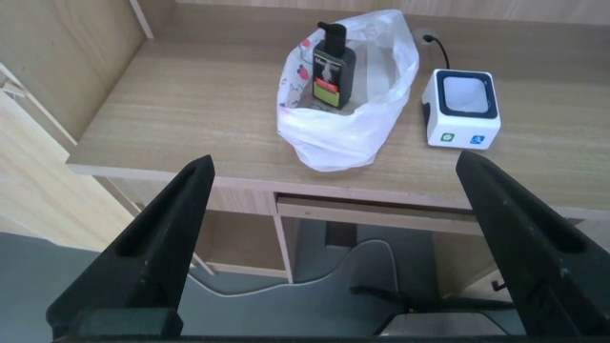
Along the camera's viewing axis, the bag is 411 mm out.
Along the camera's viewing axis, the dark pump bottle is 460 mm out.
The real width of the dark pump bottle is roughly 62 mm.
